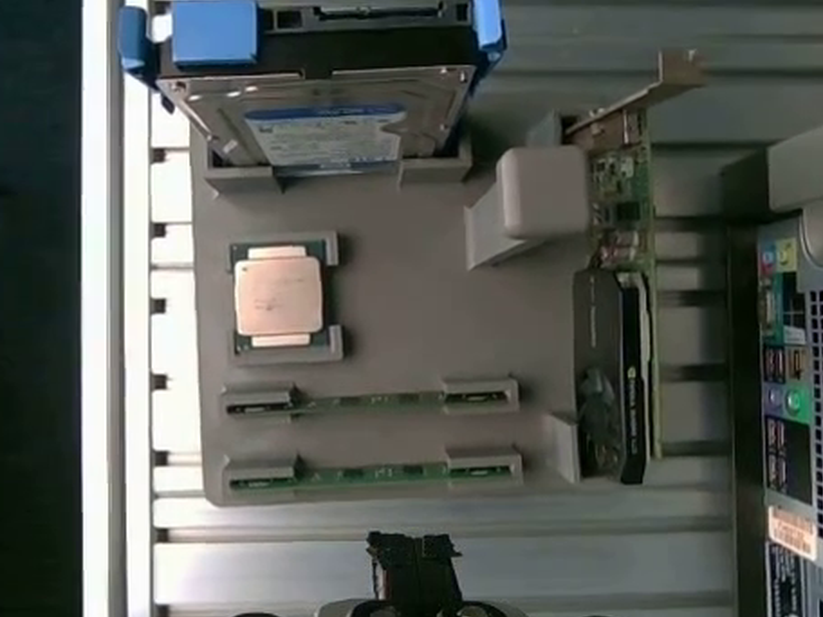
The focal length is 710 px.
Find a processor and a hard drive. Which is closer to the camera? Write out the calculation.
Processor: at (282, 296), depth ≈ 35.2 cm
Hard drive: at (327, 121), depth ≈ 26.8 cm
Compare the depths: 26.8 < 35.2
Closer: hard drive
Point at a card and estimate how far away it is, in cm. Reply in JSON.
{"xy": [618, 372], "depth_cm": 29.6}
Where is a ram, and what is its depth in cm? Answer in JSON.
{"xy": [372, 475], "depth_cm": 34.7}
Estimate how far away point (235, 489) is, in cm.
33.8
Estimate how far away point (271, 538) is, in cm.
37.1
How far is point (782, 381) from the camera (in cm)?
33.9
